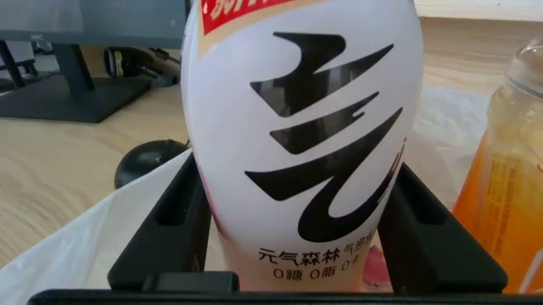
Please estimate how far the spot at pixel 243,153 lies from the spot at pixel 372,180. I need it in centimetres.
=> 3.5
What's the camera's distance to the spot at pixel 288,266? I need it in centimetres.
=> 8.5
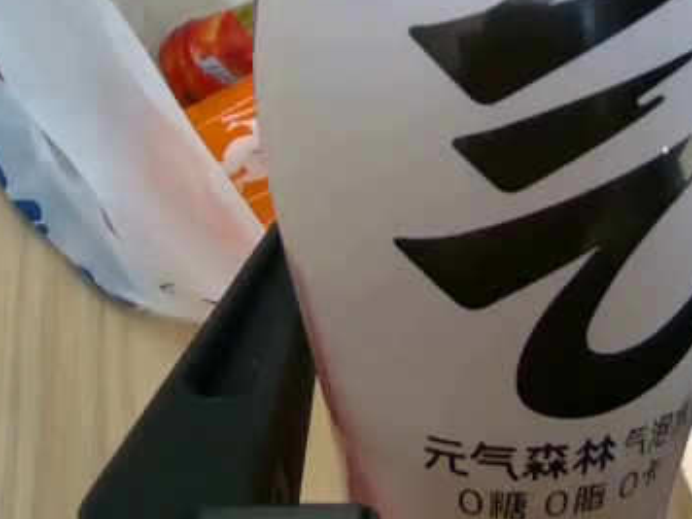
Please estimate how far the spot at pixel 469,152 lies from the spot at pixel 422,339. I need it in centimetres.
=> 2.3
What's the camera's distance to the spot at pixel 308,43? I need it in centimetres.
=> 6.4
